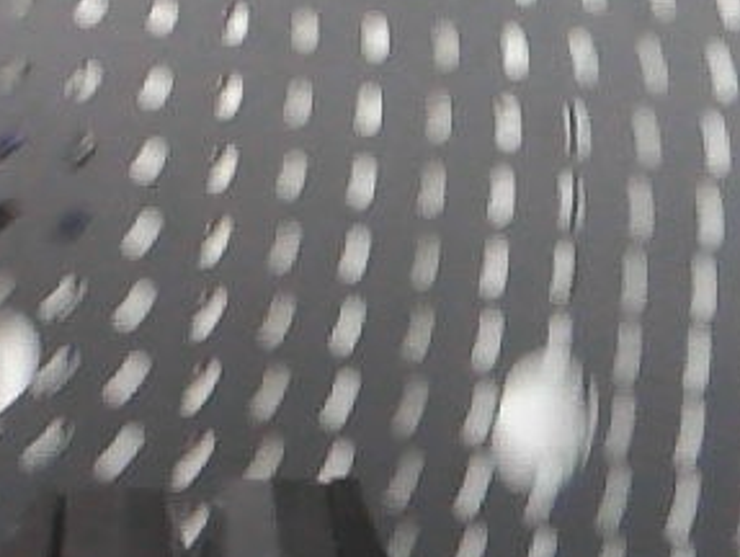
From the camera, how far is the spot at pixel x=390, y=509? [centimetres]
Its depth is about 28.8 cm.
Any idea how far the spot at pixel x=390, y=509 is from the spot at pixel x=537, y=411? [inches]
Looks like 1.6 in.
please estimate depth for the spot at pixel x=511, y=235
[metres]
The spot at pixel x=511, y=235 sits about 0.290 m away.
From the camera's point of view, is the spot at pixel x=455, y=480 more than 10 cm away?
yes
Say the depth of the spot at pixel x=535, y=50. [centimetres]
It's about 29.1 cm away.
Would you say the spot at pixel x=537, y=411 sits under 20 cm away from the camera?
no
